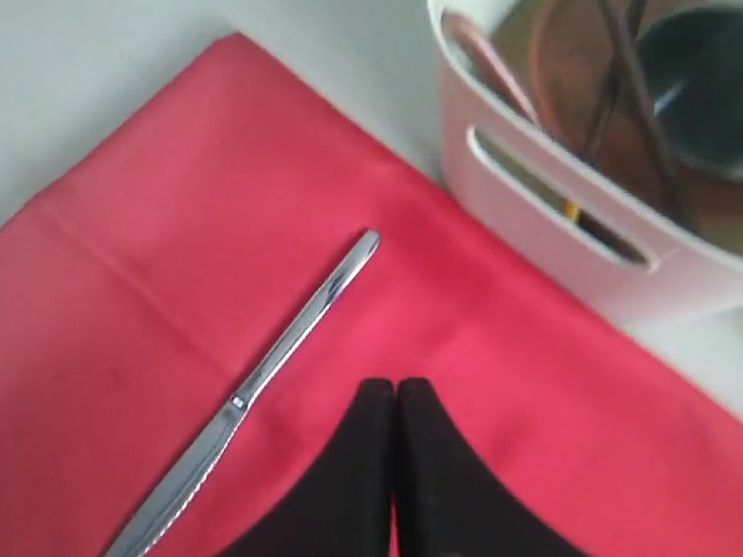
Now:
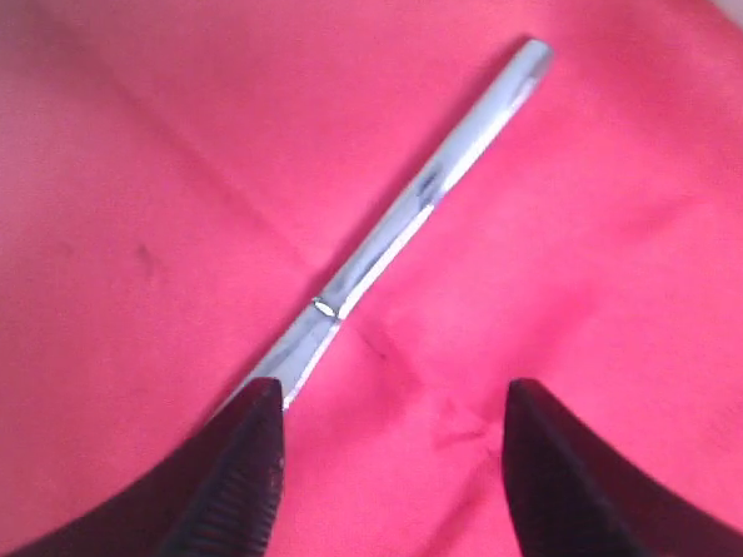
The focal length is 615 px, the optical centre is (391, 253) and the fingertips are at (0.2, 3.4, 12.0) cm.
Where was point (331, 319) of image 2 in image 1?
[242, 409]
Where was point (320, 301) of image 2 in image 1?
[237, 397]
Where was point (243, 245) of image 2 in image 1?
[183, 364]
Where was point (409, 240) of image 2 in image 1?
[294, 353]
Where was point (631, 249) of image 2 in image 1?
[432, 352]
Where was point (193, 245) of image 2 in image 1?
[149, 367]
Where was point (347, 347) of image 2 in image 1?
[252, 426]
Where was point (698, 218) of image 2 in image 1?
[471, 331]
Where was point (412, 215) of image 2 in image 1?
[298, 336]
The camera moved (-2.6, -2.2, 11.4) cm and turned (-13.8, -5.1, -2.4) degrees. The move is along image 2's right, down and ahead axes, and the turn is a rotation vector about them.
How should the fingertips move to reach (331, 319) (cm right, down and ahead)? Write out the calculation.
In image 1: (242, 409)
Lens distortion: small
Without the rotation = (242, 409) rotated by (13.8, 5.1, 2.4) degrees = (300, 251)
Disparity in y = 251 - 319 = -68 px
Pixels from centre = 251 - 253 = -2 px
Depth = (focal length * move down - pixels from centre * move ahead) / disparity = (615 * (-2.2) - (-2) * 11.4) / (-68) = (-1353 - (-22.8)) / (-68) = -1330.2 / (-68) = 19.6 cm
Right of the camera = (x - centre x) * depth / focal length = (331 - 391) * 19.6 / 615 = -1.9 cm
Down from the camera = (y - centre y) * depth / focal length = (319 - 253) * 19.6 / 615 = 2.1 cm
Offset = (right, down, depth) - fingertips = (-1.9, 2.1, 19.6) - (0.2, 3.4, 12.0) = (-2.1, -1.3, 7.6) cm
If I closed now, would that point be between the fingertips? no
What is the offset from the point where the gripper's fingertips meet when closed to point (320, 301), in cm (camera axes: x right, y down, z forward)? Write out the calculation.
In image 1: (237, 397)
Lens distortion: small
Without the rotation = (237, 397) rotated by (13.8, 5.1, 2.4) degrees = (295, 240)
Disparity in y = 240 - 301 = -61 px
Pixels from centre = 240 - 253 = -13 px
Depth = (focal length * move down - pixels from centre * move ahead) / disparity = (615 * (-2.2) - (-13) * 11.4) / (-61) = (-1353 - (-148.2)) / (-61) = -1204.8 / (-61) = 19.8 cm
Right of the camera = (x - centre x) * depth / focal length = (320 - 391) * 19.8 / 615 = -2.3 cm
Down from the camera = (y - centre y) * depth / focal length = (301 - 253) * 19.8 / 615 = 1.5 cm
Offset = (right, down, depth) - fingertips = (-2.3, 1.5, 19.8) - (0.2, 3.4, 12.0) = (-2.5, -1.9, 7.8) cm
If I closed now, would that point be between the fingertips? no
